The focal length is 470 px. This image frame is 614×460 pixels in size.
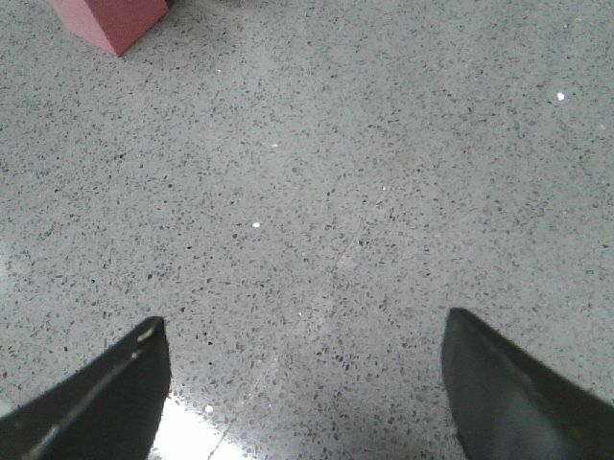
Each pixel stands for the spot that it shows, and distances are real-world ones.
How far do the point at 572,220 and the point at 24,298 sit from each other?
320 millimetres

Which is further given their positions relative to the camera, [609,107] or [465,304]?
[609,107]

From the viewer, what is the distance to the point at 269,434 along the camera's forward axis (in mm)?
234

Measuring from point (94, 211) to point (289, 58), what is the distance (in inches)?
6.79

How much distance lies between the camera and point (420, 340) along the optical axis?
24.7cm

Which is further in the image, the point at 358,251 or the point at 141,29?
the point at 141,29

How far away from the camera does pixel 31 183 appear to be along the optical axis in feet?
1.049

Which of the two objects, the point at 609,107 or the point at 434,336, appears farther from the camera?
the point at 609,107

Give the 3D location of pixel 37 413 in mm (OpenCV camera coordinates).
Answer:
(-41, 30, 74)

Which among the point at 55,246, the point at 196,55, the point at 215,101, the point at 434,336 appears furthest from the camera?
the point at 196,55

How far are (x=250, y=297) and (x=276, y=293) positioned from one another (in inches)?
0.59

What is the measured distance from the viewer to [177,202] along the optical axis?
30.1 centimetres

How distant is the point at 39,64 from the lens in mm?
371

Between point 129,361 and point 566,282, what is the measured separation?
23.7 cm

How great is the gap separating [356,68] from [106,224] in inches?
7.85

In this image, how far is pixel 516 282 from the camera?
0.841 feet

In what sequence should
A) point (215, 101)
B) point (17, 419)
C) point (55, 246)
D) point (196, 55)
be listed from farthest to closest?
point (196, 55)
point (215, 101)
point (55, 246)
point (17, 419)

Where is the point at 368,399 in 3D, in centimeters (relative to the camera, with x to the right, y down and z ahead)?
(3.2, 9.0, 23.7)

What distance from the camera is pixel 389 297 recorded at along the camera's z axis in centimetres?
25.9

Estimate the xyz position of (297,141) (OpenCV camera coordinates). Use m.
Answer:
(-0.004, -0.052, 0.313)

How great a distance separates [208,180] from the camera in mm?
306

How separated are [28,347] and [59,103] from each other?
0.179m

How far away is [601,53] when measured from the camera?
1.057ft
